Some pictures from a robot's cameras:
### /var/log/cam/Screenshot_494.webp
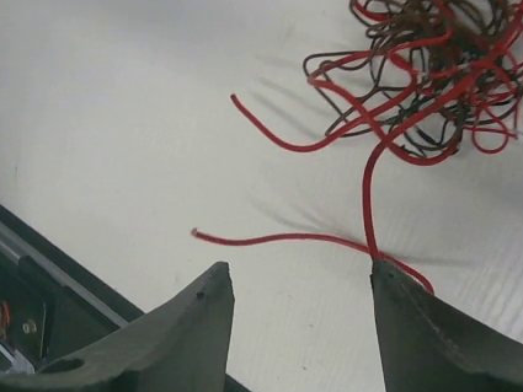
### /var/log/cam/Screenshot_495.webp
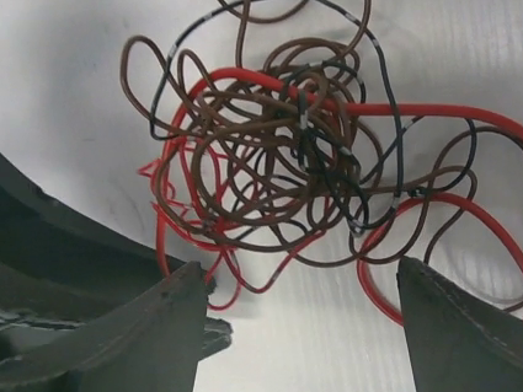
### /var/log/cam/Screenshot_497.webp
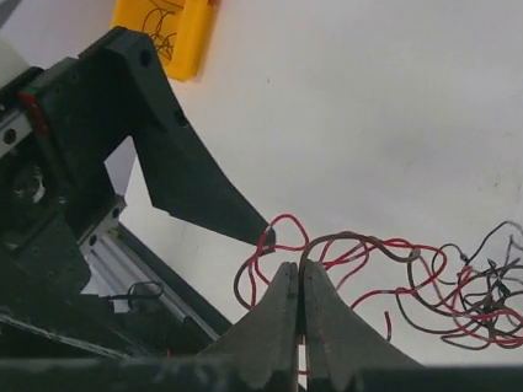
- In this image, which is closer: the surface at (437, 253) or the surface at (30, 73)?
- The surface at (30, 73)
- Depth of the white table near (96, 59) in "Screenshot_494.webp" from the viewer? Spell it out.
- Thirty-eight centimetres
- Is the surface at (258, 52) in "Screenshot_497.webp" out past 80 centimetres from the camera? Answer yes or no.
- No
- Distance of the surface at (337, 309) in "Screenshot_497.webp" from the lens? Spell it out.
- Ten centimetres
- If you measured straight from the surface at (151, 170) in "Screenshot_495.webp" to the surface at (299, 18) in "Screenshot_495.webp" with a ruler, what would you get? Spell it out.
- Ten centimetres
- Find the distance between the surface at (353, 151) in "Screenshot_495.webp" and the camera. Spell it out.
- Seventeen centimetres
